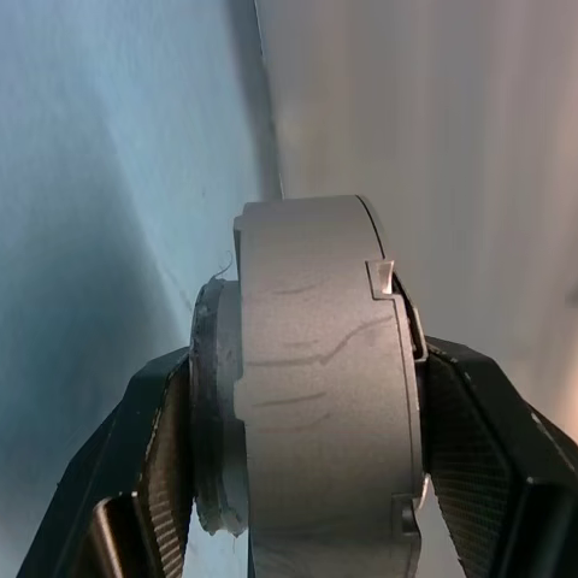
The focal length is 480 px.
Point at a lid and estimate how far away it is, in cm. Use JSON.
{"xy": [211, 411], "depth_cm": 8.5}
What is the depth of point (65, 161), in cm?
12.2
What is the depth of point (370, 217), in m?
0.099
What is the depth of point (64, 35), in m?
0.124
